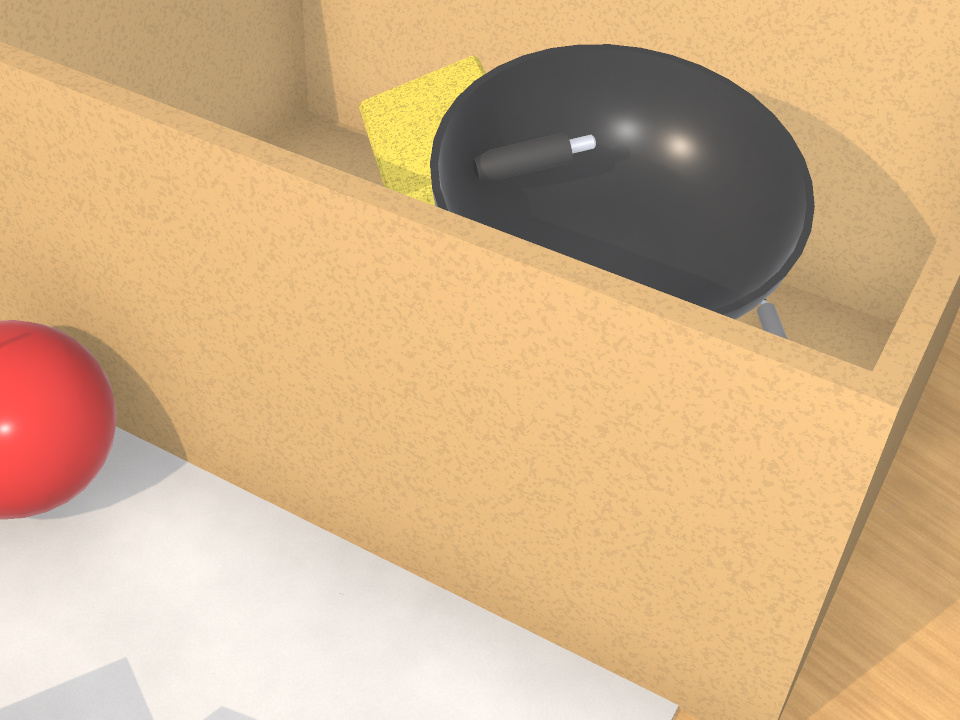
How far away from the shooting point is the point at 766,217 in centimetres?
47.6

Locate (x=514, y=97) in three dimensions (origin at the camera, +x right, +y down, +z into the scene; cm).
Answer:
(1.4, -10.3, 49.2)

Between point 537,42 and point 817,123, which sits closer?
point 817,123

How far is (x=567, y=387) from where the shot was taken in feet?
1.240

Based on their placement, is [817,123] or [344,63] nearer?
[817,123]

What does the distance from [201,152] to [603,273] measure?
138 mm

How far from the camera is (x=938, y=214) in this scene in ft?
1.839

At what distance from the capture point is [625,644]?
0.440 metres

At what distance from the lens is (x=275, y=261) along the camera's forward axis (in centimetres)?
41.3

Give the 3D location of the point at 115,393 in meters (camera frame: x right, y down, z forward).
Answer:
(-0.151, 0.014, 0.516)

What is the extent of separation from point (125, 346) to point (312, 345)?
0.102 metres

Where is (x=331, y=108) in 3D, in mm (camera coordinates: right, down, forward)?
(-84, -143, 710)

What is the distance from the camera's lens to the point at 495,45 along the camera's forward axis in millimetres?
628

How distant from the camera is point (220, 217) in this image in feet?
1.357

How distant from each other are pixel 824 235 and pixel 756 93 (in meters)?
0.078

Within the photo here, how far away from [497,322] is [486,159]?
119 mm

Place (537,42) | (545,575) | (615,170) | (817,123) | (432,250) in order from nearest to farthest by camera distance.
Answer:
1. (432,250)
2. (545,575)
3. (615,170)
4. (817,123)
5. (537,42)

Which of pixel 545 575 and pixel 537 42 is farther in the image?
pixel 537 42

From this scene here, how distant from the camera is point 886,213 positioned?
0.573 meters

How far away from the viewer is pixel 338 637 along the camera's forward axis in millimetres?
459

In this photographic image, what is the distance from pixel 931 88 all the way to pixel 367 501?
0.293 meters

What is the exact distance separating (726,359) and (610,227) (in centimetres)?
16.3

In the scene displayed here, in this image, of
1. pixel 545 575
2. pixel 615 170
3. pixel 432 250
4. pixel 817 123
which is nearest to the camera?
pixel 432 250
